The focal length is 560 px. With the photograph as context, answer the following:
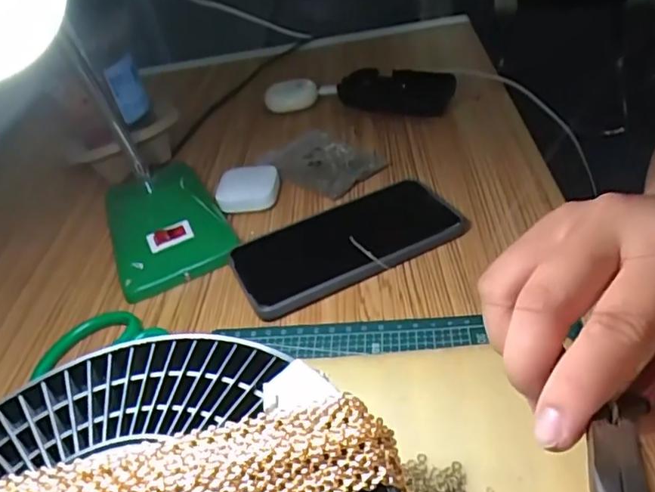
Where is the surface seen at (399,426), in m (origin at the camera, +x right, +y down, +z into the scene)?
(0.033, 0.084, 0.258)

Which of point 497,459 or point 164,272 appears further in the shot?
point 164,272

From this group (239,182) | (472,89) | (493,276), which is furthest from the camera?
(472,89)

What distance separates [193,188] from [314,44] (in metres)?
0.469

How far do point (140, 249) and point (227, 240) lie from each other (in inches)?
2.56

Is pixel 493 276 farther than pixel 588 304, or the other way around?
pixel 493 276

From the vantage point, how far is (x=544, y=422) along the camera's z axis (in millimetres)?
164

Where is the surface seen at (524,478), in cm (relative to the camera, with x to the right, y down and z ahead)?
(8.3, 9.8, 23.4)

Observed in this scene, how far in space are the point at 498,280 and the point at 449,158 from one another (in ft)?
1.131

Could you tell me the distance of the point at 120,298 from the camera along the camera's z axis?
40.5 cm

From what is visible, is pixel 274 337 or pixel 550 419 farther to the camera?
pixel 274 337

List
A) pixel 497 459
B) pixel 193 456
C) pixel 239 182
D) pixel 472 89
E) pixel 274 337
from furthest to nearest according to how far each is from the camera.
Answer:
pixel 472 89 > pixel 239 182 > pixel 274 337 > pixel 497 459 > pixel 193 456

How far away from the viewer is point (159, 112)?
557 mm

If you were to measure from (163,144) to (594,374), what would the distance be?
484 mm

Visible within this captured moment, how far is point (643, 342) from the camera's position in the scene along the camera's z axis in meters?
0.159

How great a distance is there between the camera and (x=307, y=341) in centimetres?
33.6

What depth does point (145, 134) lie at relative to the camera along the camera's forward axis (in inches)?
21.63

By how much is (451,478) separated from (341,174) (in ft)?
0.918

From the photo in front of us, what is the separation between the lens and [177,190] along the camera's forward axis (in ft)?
1.525

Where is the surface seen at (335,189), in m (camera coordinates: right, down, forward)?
(0.007, -0.047, 0.463)

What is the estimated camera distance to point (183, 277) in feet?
1.337

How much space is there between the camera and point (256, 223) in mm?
467

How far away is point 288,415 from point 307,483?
0.059ft
